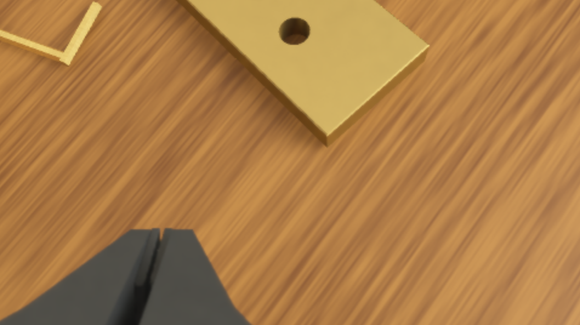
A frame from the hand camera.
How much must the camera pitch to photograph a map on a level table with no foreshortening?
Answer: 18 degrees
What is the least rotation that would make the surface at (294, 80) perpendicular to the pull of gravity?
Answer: 0 degrees
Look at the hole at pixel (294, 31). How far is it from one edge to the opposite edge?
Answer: 0.4 in
